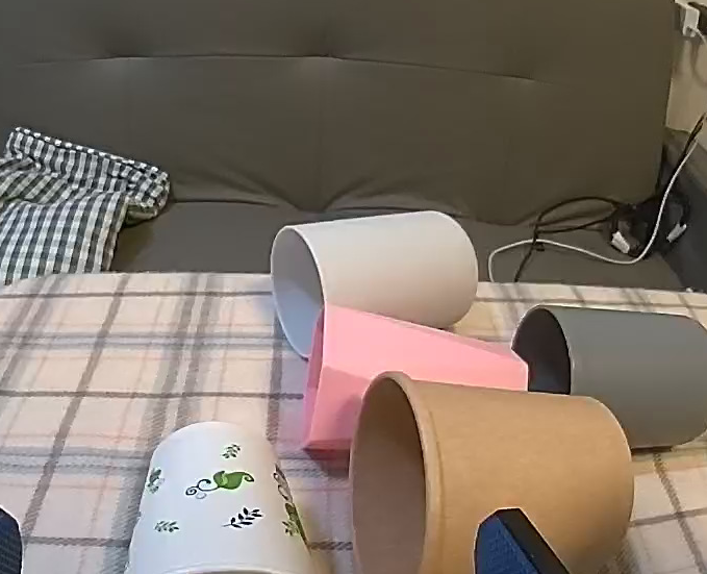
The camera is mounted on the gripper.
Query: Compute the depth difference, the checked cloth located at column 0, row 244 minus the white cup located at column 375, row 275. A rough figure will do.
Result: Roughly 36 cm farther from the camera.
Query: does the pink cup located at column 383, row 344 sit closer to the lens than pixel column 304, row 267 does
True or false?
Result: true
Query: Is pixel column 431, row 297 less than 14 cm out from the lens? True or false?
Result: false
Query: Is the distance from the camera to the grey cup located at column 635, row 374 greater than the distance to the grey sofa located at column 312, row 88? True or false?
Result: false
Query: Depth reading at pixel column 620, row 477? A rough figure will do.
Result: It's roughly 21 cm from the lens.
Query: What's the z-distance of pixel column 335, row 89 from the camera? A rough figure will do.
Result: I'd say 91 cm.
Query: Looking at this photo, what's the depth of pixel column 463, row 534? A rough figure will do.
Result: I'd estimate 18 cm.
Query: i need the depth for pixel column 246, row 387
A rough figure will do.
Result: Approximately 32 cm.
